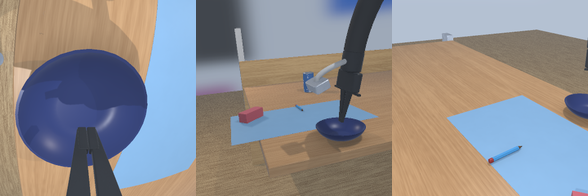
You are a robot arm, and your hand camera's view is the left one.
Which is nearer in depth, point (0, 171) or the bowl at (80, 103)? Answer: The nearer one is the bowl at (80, 103).
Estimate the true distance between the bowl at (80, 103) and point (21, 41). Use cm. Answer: I get 10 cm.
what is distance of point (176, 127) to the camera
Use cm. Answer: It's about 27 cm away.
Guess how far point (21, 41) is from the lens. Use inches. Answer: Estimated at 5 in.
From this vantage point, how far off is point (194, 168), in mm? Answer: I'd say 412 mm.
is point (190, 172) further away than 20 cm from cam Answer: yes
